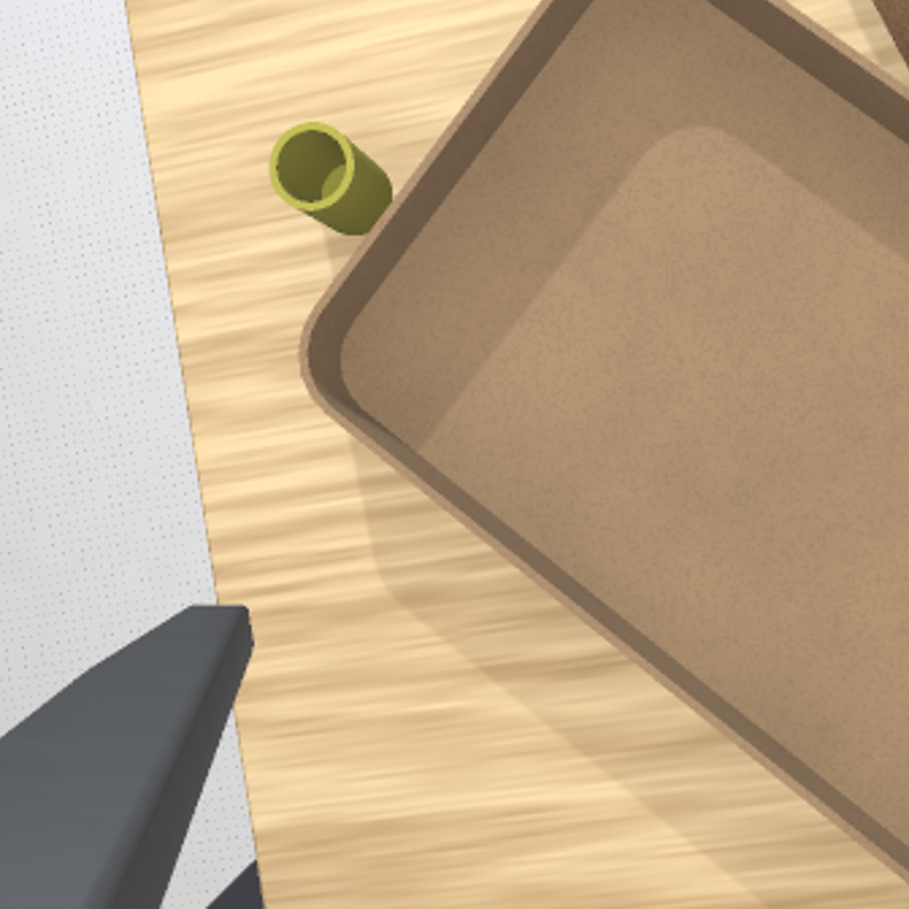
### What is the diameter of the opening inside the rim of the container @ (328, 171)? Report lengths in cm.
2.8 cm.

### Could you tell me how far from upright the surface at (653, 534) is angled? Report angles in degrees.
90 degrees.

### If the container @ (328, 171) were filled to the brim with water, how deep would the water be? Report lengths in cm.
4.9 cm.

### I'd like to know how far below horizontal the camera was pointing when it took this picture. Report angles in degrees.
77 degrees.

